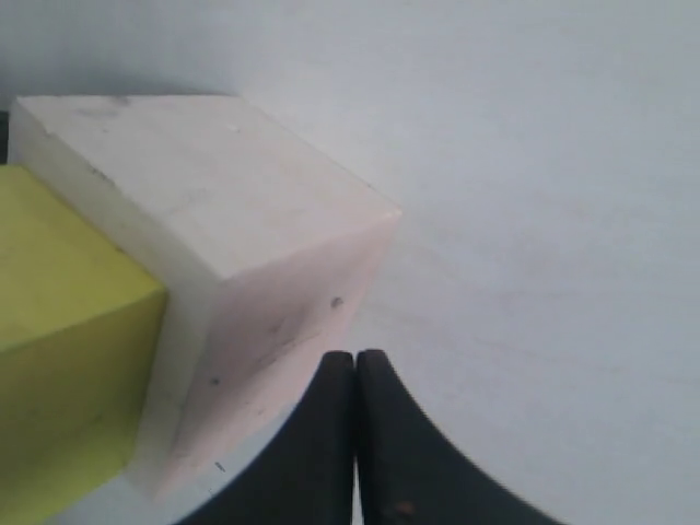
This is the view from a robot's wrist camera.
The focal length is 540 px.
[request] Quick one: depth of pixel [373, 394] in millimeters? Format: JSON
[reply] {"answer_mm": 95}
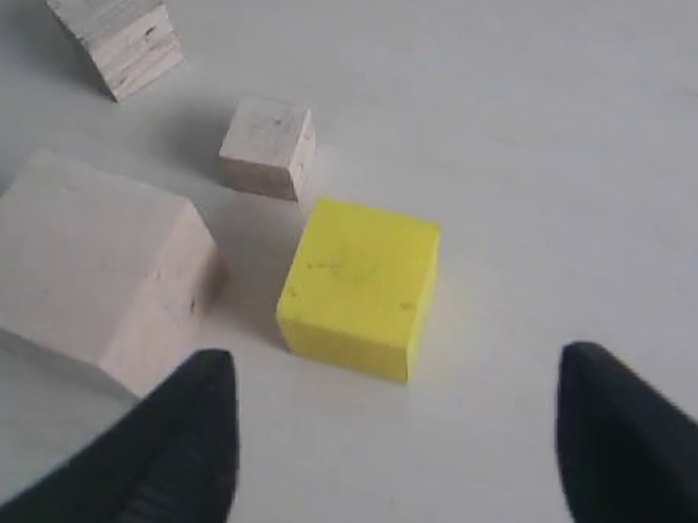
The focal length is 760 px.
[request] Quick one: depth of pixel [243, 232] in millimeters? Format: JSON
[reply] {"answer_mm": 420}
